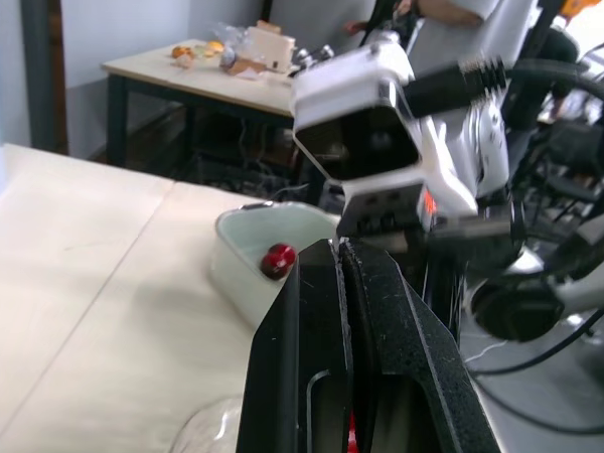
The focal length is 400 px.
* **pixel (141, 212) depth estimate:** 0.54 m
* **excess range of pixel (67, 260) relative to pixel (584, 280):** 0.11 m
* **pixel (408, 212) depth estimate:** 0.15 m
